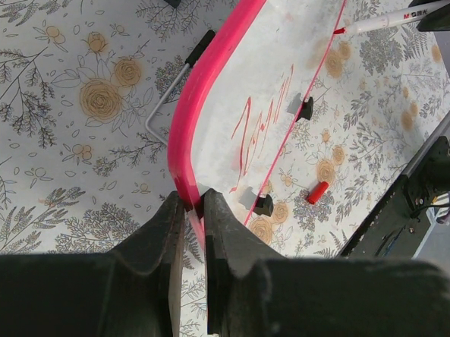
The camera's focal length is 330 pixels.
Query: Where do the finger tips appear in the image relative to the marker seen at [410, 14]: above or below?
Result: Below.
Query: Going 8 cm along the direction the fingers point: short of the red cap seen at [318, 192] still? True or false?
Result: True.
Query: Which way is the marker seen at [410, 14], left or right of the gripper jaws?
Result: Right.
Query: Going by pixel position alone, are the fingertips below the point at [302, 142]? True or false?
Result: True.
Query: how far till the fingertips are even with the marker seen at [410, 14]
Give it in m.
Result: Roughly 0.133 m.
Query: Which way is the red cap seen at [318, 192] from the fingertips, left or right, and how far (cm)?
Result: 16.0 cm to the right.
